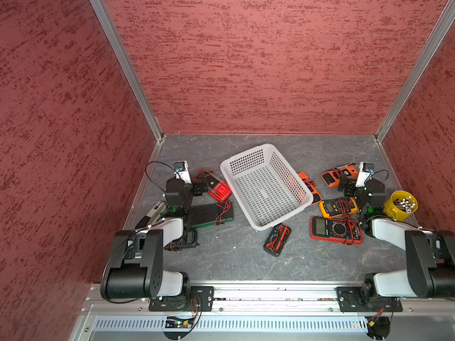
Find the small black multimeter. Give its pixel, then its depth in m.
(191, 238), 0.844 m
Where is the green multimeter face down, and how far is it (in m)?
(201, 215), 0.915 m
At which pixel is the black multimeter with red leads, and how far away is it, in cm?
(273, 245), 82.2 cm
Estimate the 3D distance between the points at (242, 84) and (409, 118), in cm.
76.6
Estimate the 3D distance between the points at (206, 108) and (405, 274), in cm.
98.9
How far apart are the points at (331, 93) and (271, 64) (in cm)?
31.7
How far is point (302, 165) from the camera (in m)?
1.115
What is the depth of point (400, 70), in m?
0.985
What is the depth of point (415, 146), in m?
1.000
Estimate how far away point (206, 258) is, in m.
0.838
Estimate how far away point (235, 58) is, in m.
0.935
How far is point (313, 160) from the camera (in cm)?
112.9
